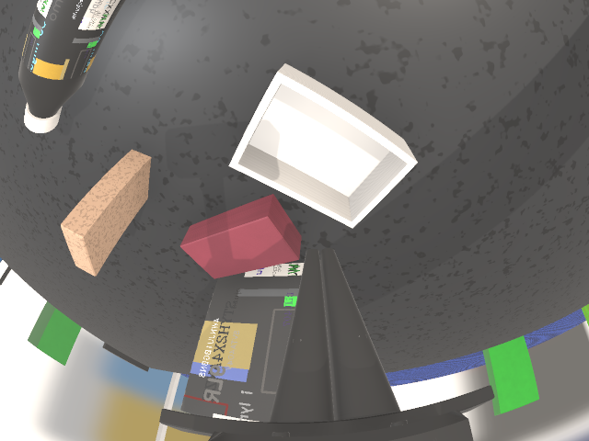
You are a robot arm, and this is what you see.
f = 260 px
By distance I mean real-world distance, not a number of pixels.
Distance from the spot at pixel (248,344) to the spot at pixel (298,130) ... 15 centimetres
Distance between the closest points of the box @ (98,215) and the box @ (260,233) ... 4 centimetres
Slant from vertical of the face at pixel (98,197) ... 0°
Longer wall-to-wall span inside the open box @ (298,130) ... 7 centimetres
